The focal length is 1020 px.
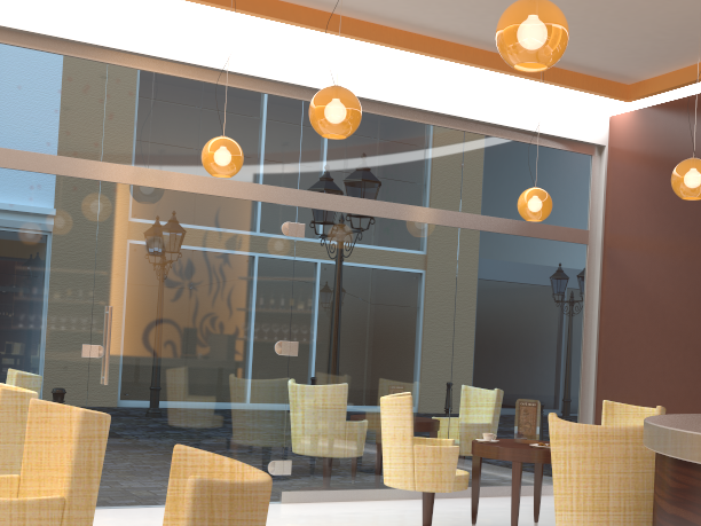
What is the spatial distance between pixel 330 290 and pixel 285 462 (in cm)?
151

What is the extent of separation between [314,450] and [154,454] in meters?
1.39

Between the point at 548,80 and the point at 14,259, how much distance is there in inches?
191

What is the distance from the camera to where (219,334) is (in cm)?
828

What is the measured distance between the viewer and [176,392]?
8093 millimetres

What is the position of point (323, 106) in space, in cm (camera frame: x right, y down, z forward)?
(-14, -86, 564)

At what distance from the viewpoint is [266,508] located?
2448 mm

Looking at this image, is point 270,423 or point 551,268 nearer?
point 270,423

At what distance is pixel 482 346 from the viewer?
9.46 meters

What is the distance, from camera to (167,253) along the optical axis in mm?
8124

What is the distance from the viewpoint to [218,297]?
8294mm

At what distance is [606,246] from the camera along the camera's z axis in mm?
10038

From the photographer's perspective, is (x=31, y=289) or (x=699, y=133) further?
(x=699, y=133)

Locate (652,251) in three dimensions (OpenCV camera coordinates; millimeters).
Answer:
(2844, -111, 9456)

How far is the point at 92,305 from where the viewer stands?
783 centimetres

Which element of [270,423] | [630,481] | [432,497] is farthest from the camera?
[270,423]

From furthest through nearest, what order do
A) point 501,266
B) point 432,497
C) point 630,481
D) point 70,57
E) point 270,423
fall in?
point 501,266 > point 270,423 > point 70,57 > point 432,497 > point 630,481

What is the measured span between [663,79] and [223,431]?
5.07 meters

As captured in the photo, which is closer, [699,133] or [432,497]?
[432,497]

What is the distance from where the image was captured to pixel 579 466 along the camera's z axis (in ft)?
17.5

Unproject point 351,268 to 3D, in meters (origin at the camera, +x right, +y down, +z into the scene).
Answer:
(0.01, 0.05, 8.86)

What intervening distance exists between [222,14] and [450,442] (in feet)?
12.4

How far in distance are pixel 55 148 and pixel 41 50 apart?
0.72 meters
